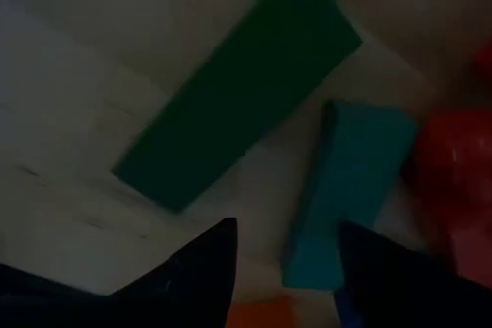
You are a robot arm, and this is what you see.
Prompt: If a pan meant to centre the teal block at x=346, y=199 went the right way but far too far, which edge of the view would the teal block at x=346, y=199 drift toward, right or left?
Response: left

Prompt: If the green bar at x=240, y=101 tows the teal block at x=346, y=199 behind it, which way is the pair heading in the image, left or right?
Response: left

